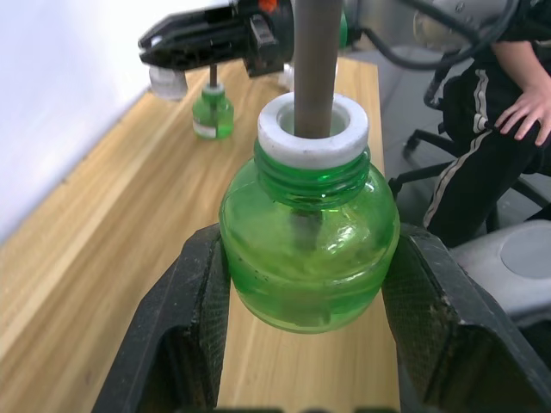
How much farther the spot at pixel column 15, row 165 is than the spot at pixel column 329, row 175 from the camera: 7.4 inches.
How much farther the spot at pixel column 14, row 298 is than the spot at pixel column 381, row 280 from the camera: 5.3 inches.
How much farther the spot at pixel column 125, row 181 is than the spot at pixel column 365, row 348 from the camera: 3.2 inches.
